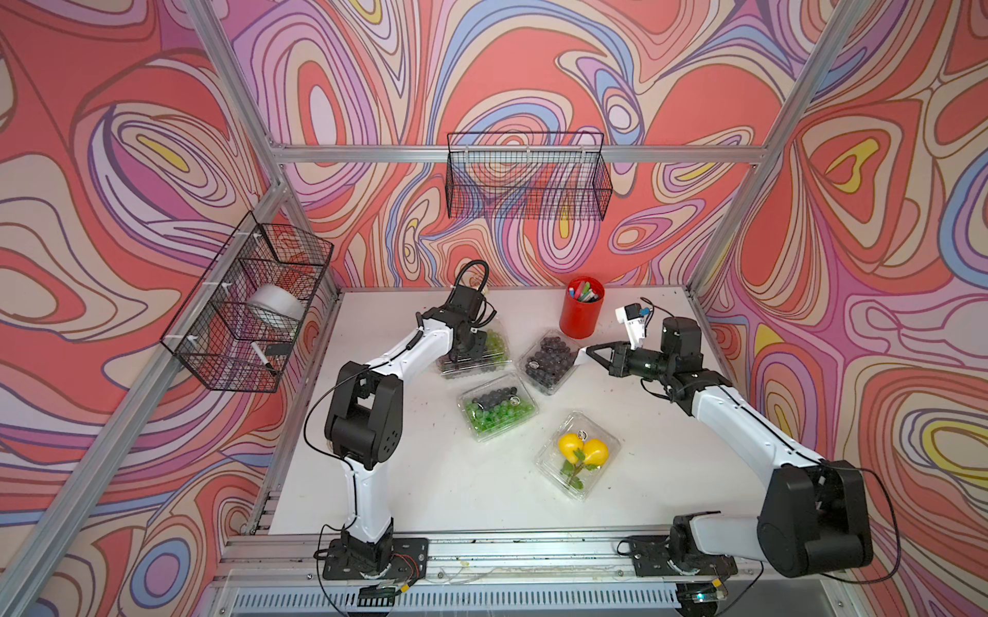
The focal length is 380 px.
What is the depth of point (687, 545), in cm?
66.8
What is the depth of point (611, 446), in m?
0.852
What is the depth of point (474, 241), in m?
1.144
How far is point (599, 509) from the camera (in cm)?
80.8
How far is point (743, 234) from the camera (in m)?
1.026
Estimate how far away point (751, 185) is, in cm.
96.2
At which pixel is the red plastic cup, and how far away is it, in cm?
(582, 302), 104.7 cm
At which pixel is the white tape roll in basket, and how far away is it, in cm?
(278, 300), 75.4 cm
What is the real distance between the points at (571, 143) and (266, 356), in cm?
83.6
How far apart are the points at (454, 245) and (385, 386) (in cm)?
70.5
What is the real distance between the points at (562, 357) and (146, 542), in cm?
86.5
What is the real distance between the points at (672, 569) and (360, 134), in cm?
115.4
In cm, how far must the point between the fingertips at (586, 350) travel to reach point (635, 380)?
12.0
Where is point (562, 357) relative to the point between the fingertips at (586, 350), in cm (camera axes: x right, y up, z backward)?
-2.6, -2.9, -16.3
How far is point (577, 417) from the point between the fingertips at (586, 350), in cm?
17.4
